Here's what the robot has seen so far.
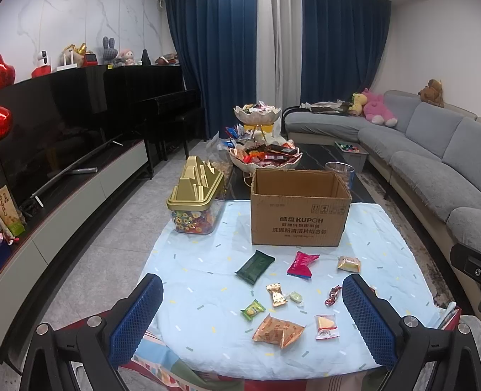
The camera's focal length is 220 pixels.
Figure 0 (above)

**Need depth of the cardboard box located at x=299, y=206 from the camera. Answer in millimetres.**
473 millimeters from the camera.

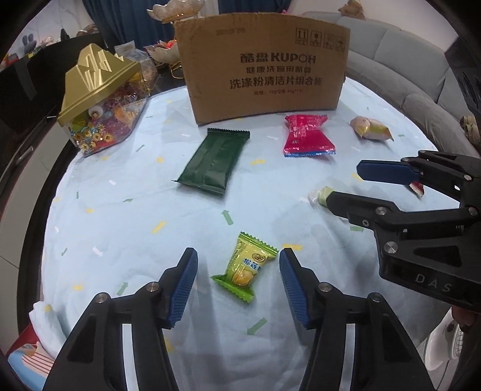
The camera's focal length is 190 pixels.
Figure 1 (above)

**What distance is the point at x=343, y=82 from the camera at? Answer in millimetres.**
Looks like 205 millimeters.

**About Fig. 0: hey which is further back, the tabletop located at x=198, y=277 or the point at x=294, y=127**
The point at x=294, y=127 is farther.

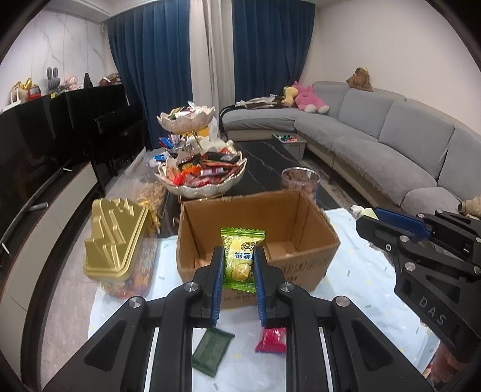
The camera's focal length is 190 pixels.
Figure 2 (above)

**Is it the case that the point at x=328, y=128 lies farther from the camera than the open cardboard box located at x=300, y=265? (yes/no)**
Yes.

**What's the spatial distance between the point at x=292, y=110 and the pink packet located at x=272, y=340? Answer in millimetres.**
That's roughly 2200 millimeters.

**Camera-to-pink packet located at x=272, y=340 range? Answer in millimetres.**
It's roughly 234 millimeters from the lens.

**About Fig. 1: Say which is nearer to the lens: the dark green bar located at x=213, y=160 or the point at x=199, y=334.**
The point at x=199, y=334 is the nearer one.

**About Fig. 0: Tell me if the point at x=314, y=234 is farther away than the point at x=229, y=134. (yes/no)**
No.

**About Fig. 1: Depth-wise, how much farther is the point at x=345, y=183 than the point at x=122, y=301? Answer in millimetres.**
Around 98 millimeters deeper.

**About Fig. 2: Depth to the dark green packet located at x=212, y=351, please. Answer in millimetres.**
I'd estimate 234 millimeters.

